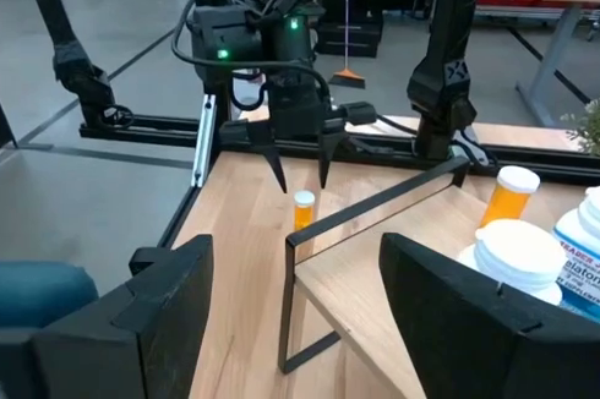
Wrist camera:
Q: How big is the gap between the gripper tips and the bottle at pixel x=516, y=253?
A: 6.0 inches
Q: how far ahead of the gripper tips is the white cap at pixel x=518, y=179 along its axis
A: 6.8 inches
Q: how far is the white cap at pixel x=518, y=179 off the gripper centerline, left or right?
A: right 7.1 inches
